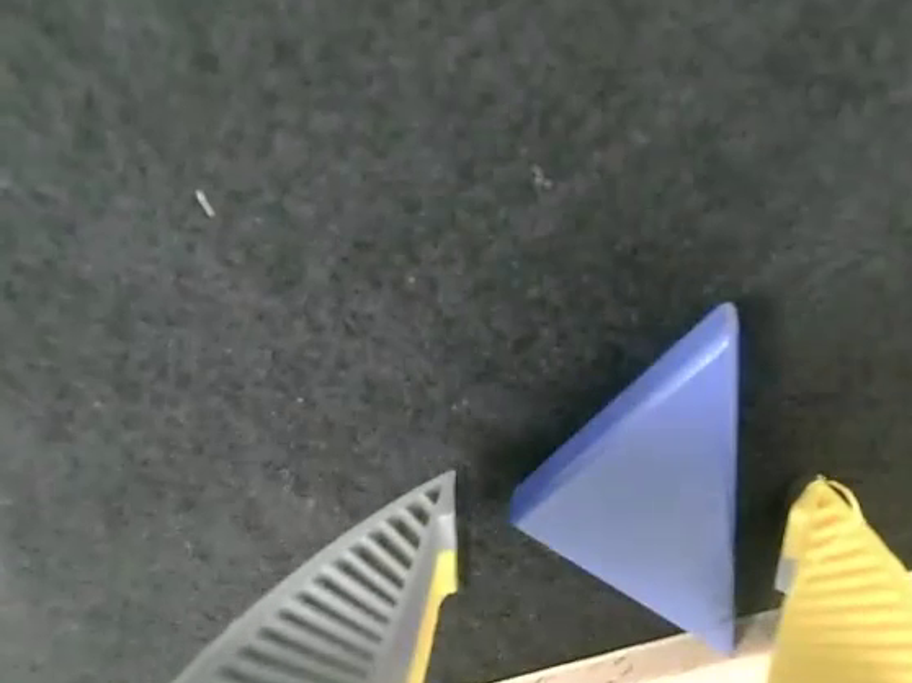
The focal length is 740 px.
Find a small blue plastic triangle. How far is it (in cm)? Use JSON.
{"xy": [633, 502], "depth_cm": 11.9}
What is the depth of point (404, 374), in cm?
11.4
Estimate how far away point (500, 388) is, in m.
0.113
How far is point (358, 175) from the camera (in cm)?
9.4
